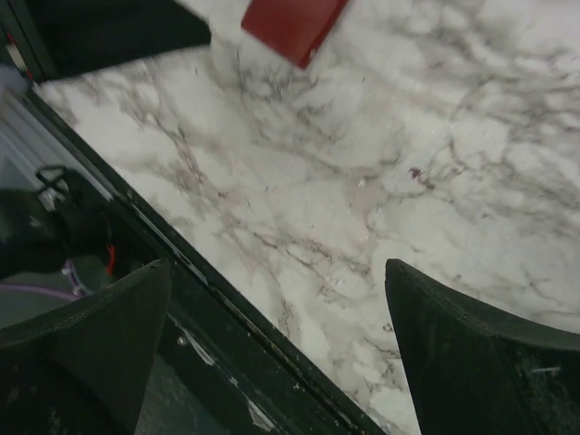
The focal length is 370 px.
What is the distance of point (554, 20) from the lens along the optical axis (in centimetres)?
25.1

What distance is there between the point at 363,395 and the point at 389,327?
0.076 meters

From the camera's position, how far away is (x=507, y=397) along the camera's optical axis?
0.212 feet

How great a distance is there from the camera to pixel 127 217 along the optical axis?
47.1 cm

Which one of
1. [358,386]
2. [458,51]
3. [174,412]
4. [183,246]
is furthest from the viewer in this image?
[174,412]

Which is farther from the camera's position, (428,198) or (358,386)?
(358,386)

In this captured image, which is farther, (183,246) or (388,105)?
(183,246)

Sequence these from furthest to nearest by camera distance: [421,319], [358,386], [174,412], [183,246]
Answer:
1. [174,412]
2. [183,246]
3. [358,386]
4. [421,319]

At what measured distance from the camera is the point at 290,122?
13.79 inches

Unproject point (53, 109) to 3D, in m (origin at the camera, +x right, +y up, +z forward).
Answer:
(-0.338, 0.155, 0.517)

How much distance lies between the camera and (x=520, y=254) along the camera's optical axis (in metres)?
0.275

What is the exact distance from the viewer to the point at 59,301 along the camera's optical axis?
554 mm

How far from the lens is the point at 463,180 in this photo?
0.944ft

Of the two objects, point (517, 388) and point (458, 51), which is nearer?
point (517, 388)

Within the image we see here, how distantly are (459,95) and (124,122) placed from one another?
38.1 cm

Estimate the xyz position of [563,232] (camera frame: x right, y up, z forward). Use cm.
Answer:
(19.9, -1.1, 26.1)

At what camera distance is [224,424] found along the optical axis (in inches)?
16.79

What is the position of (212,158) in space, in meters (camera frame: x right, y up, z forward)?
(-0.084, 0.064, 0.397)

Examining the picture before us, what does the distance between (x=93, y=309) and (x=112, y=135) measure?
43.3cm

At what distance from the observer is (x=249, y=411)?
40.7 cm

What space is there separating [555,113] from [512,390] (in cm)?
26.6

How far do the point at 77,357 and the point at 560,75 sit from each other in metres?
0.321

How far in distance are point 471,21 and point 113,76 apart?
15.80 inches
